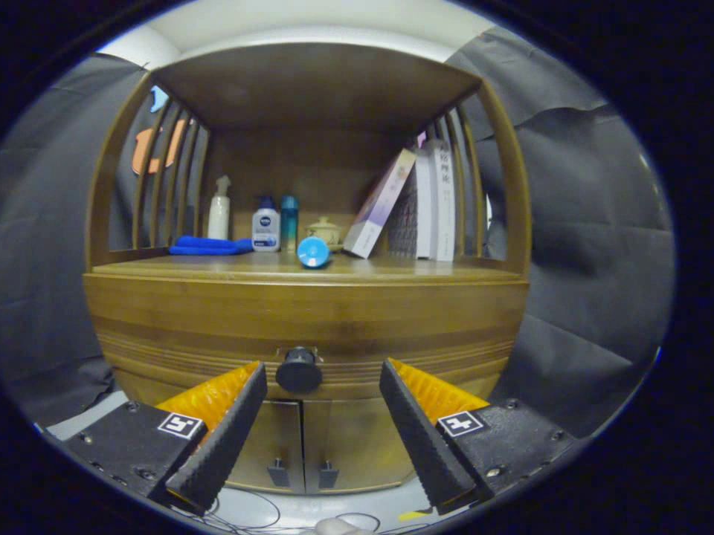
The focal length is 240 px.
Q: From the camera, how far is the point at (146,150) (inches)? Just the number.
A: 9.3
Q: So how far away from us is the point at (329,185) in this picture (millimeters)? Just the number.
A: 629
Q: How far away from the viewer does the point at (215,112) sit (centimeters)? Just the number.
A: 34.9
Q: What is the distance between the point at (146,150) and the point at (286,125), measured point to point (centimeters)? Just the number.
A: 35.9
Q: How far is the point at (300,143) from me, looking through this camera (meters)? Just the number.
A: 0.594
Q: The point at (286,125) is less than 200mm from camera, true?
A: Nope
